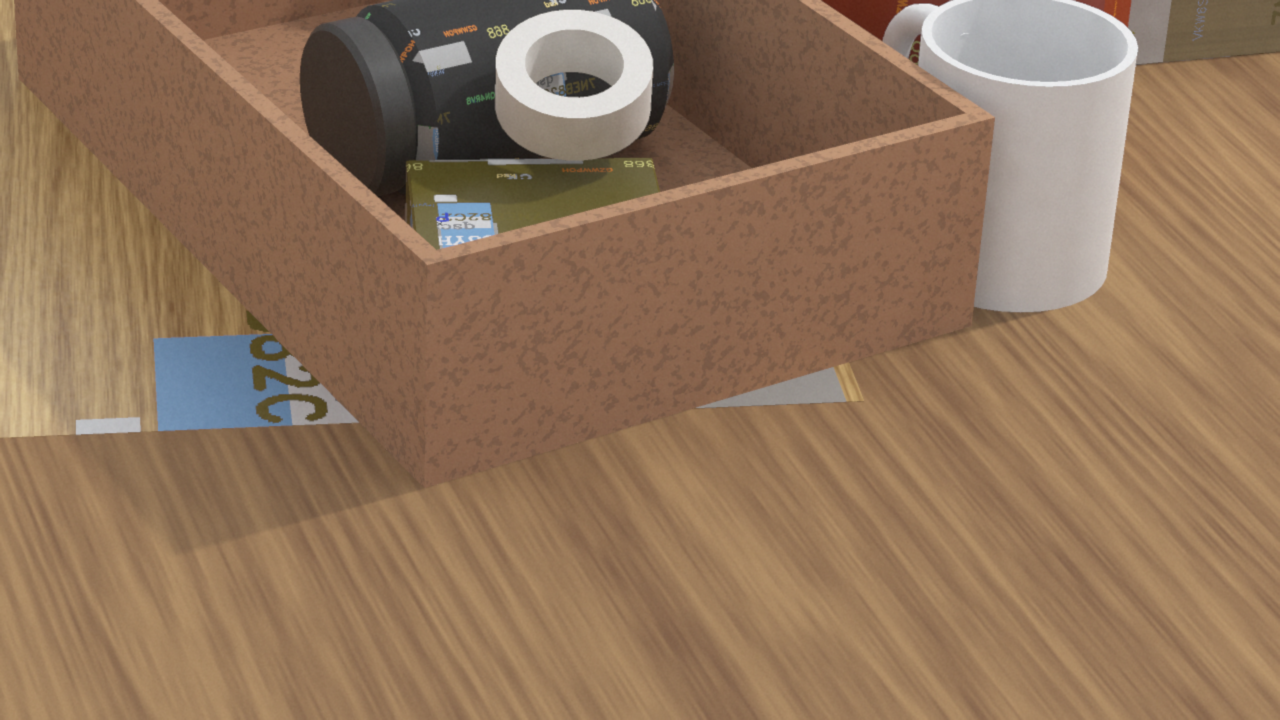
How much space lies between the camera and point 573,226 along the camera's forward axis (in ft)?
3.095

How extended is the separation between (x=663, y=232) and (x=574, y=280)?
0.102 feet

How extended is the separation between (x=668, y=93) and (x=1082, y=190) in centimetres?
15.3

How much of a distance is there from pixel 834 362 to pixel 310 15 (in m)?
0.295

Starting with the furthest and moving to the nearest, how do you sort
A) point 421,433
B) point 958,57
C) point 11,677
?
point 958,57 > point 421,433 > point 11,677

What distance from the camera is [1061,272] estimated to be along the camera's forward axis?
1.059m

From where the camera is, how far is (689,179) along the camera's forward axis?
3.690ft

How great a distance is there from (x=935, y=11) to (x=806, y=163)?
0.108 meters

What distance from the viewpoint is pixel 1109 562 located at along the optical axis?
943mm

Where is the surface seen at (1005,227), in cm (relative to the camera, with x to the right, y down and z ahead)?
(11.7, -4.2, 104.8)

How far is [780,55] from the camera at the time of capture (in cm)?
110.0

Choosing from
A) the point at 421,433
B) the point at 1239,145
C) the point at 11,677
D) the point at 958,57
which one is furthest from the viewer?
the point at 1239,145

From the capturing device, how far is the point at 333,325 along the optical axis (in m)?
0.987

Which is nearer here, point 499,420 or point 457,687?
point 457,687

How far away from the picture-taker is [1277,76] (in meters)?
1.222

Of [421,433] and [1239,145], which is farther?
[1239,145]

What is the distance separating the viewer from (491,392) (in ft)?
3.137

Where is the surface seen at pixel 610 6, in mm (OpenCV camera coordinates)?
(-10, -119, 1102)

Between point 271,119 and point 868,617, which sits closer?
point 868,617

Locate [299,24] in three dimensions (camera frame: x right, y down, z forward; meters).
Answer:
(-0.126, -0.124, 1.215)

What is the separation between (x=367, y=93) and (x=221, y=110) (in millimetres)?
59

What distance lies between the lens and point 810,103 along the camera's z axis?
1.092 m

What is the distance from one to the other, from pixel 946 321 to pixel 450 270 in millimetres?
194
